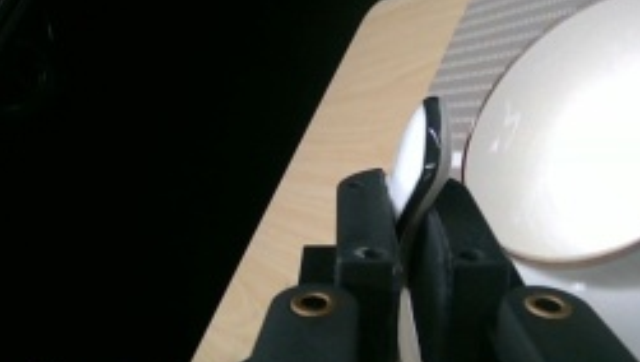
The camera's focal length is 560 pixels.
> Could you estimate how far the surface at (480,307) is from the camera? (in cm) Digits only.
7
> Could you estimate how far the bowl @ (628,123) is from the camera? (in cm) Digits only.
18
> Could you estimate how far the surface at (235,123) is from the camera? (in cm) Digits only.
116
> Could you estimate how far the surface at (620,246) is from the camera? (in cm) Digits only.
16
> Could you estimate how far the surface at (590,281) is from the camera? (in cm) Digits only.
18
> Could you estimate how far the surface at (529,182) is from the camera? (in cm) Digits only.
21
